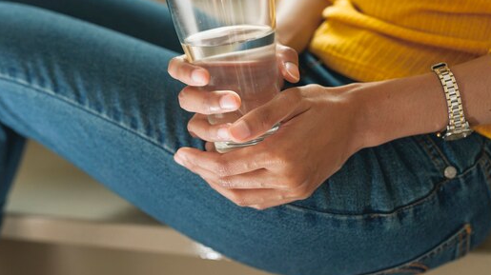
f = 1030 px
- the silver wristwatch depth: 794 mm
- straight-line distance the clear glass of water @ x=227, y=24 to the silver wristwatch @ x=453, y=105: 203 mm
